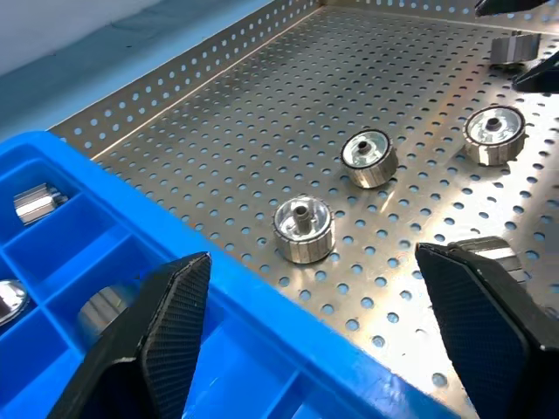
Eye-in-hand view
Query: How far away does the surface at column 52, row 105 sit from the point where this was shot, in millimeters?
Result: Around 385mm
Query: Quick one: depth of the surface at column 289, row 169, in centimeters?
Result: Around 26.6cm
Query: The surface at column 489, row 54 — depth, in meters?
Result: Around 0.326m
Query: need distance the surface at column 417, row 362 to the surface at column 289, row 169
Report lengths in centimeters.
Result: Around 15.8cm
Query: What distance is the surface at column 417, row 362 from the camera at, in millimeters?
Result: Around 164mm
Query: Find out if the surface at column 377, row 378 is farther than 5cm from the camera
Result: Yes
